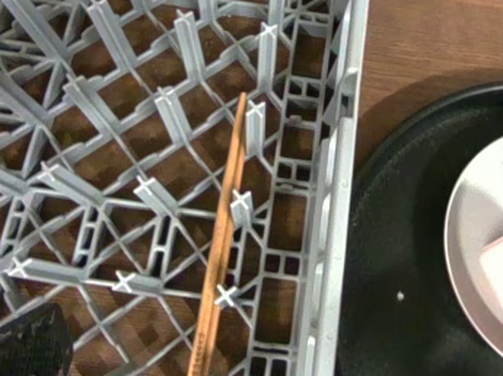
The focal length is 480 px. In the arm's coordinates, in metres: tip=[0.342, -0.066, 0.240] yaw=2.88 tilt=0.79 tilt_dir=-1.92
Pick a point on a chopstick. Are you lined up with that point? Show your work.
Chopstick: pixel (222, 263)
Spot straight below the gripper: (268, 322)
Offset right in the picture ≈ -0.032 m
Offset up in the picture ≈ 0.037 m
Picture right, in the arm's axes = (cos(yaw), sin(yaw)) = (cos(2.88), sin(2.88)) = (-0.966, 0.259)
Picture up, in the arm's axes = (-sin(yaw), cos(yaw)) = (-0.259, -0.966)
Move = offset right × picture right + offset up × picture up = -0.032 × (-0.966, 0.259) + 0.037 × (-0.259, -0.966) = (0.021, -0.044) m
New position = tip + move = (0.342, -0.066) + (0.021, -0.044) = (0.363, -0.110) m
Distance to move = √(0.021² + (-0.044)²) = 0.049 m
Lined up (within 0.02 m)? 0.049 ≥ 0.02, so no
